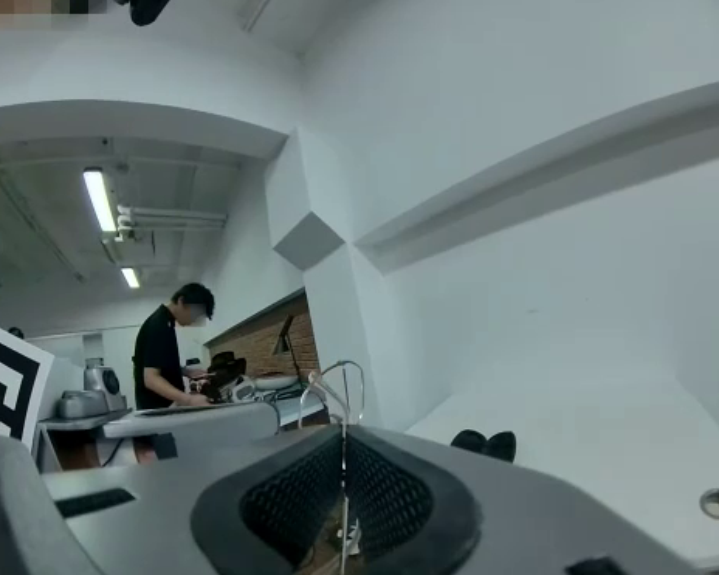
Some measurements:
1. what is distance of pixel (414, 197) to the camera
80.9 cm
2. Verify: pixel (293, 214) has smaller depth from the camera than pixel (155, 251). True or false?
true
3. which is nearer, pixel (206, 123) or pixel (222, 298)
pixel (206, 123)
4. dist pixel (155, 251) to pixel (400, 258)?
450.6 cm
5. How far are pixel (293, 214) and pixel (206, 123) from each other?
62.9 cm
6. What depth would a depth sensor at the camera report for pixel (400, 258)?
105.6 cm
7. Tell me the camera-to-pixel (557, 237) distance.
61.5 cm
